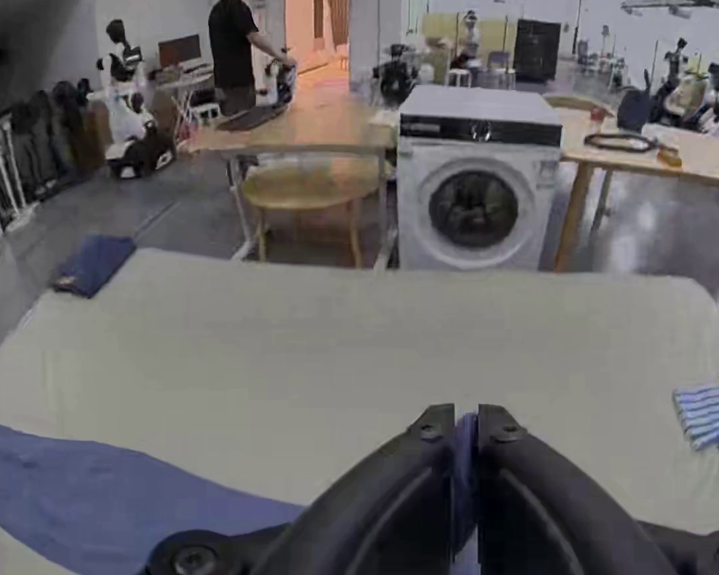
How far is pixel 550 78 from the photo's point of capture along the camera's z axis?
6.173 m

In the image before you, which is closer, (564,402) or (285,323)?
(564,402)

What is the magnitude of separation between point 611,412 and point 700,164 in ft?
4.156

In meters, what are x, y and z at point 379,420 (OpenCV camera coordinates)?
(0.026, 0.236, 0.649)

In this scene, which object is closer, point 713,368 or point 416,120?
point 713,368

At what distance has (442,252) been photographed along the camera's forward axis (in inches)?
59.78

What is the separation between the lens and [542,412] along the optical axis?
599mm

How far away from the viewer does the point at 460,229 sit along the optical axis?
4.812ft

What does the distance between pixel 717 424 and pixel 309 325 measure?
88.4 centimetres

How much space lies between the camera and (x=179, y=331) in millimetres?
862

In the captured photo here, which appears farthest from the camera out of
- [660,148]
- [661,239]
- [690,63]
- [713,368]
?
[690,63]

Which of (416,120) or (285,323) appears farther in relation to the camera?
(416,120)

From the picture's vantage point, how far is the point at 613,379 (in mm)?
613

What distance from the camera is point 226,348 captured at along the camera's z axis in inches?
32.12

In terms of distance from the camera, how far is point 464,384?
0.680 metres

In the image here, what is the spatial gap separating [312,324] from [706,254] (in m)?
2.587

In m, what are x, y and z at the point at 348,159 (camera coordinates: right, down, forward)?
(-0.080, -0.697, 2.015)

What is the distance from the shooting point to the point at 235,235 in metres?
2.357

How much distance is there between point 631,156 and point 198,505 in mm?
1652

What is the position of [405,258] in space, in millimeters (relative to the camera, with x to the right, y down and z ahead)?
(192, -122, 1574)

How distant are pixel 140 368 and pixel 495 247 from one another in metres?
1.307

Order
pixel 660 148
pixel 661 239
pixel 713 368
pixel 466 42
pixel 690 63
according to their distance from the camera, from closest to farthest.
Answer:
pixel 713 368, pixel 660 148, pixel 661 239, pixel 690 63, pixel 466 42

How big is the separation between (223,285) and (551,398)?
2.727 ft
